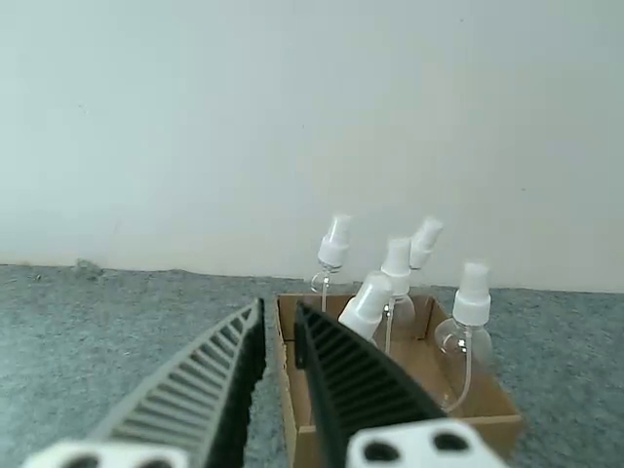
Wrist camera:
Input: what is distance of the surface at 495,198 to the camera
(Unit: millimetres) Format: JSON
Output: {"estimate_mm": 556}
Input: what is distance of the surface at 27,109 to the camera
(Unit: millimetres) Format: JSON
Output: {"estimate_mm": 486}
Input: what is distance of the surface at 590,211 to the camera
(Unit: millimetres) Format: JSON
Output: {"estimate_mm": 563}
